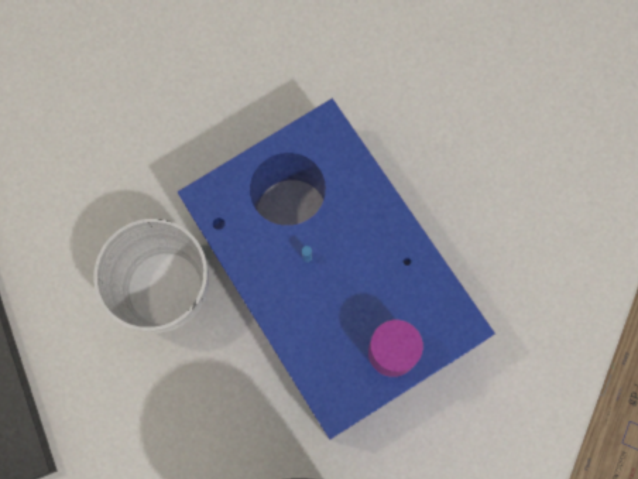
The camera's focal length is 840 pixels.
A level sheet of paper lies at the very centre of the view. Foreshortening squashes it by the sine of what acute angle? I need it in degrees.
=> approximately 76 degrees
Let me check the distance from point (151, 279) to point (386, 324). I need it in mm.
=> approximately 146 millimetres
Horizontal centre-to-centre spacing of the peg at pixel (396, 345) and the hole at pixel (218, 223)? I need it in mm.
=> approximately 108 millimetres
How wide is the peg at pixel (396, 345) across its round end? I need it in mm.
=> approximately 23 millimetres
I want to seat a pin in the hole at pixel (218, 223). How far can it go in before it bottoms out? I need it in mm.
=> approximately 7 millimetres
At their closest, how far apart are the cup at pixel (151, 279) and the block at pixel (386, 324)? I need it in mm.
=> approximately 4 millimetres
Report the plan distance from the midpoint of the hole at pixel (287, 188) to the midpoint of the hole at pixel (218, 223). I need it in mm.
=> approximately 40 millimetres
